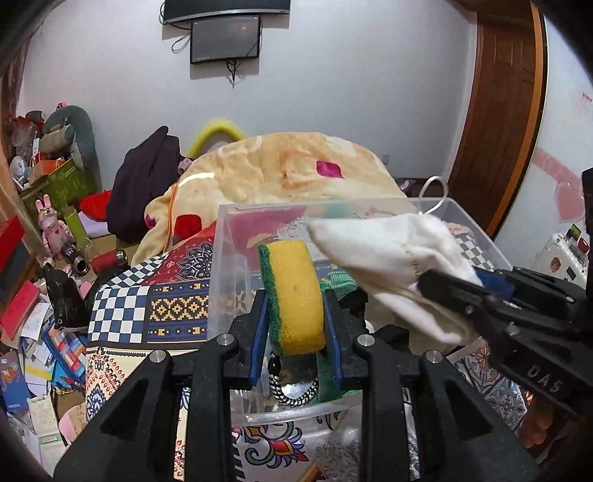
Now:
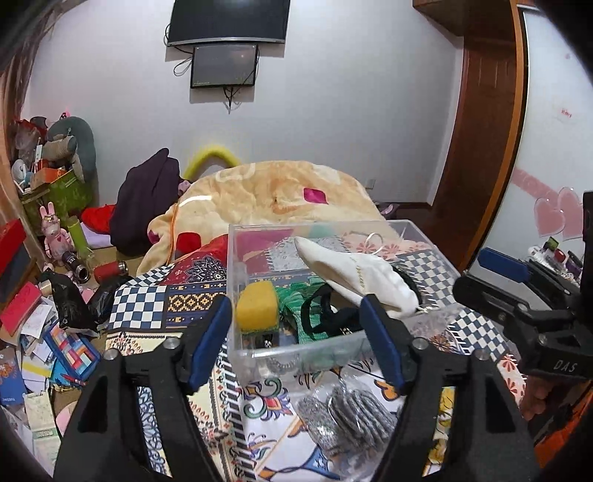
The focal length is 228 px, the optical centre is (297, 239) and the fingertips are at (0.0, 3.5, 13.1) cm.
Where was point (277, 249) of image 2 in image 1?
[288, 232]
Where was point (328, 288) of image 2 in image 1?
[361, 295]
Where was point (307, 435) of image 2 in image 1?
out of view
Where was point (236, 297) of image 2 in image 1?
[223, 304]
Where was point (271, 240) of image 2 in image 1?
[281, 221]
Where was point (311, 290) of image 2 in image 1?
[336, 295]
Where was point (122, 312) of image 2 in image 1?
[100, 321]
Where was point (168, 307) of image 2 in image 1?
[150, 315]
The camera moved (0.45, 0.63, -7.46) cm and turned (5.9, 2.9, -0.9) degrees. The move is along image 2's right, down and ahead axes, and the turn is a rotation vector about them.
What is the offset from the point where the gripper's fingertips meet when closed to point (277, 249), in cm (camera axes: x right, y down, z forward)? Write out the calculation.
Same point in image 1: (288, 232)
Lens distortion: small
Without the rotation = (288, 232) rotated by (-5.9, -2.9, 0.9) degrees = (276, 255)
Parallax in y = 255 - 249 = 6 px, too small to triangulate
Depth: about 28.9 cm
Right of the camera = (x - centre x) * depth / focal length = (277 - 297) * 28.9 / 228 = -2.5 cm
Down from the camera = (y - centre y) * depth / focal length = (249 - 239) * 28.9 / 228 = 1.3 cm
From the fingertips = (right, down, depth) - fingertips = (-2.5, 1.3, 28.9) - (0.0, 3.5, 13.1) = (-2.5, -2.2, 15.8) cm
Between the fingers? no
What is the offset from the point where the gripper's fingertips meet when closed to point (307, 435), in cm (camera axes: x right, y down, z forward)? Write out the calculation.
Same point in image 1: out of view, so can't triangulate
Depth: about 14.3 cm
Right of the camera: about 0.9 cm
Down from the camera: about 17.0 cm
From the fingertips = (right, down, depth) - fingertips = (0.9, 17.0, 14.3) - (0.0, 3.5, 13.1) = (0.9, 13.5, 1.2) cm
Between the fingers? no
